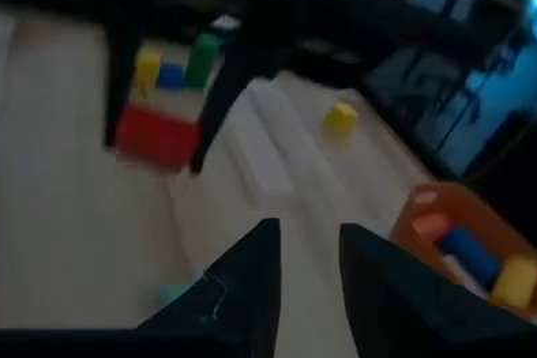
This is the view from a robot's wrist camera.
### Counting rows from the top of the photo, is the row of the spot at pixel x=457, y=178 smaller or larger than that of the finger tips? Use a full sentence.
The row number is smaller for the spot at pixel x=457, y=178.

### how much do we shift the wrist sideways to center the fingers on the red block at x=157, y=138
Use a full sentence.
The horizontal offset in the image from the tool tip to the red block at x=157, y=138 is 5.6 centimeters to the left.

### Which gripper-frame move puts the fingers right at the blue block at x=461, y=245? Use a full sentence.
The TCP reaches the blue block at x=461, y=245 after a tool-frame translation of 17.8 centimeters to the right, 17.9 centimeters down and 29.3 centimeters forward.

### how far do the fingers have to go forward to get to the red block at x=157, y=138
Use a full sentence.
Depth-wise, along the approach, the red block at x=157, y=138 lies in front of the fingers by 7.0 centimeters.

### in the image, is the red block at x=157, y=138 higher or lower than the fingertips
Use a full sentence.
The red block at x=157, y=138 is higher in the image.

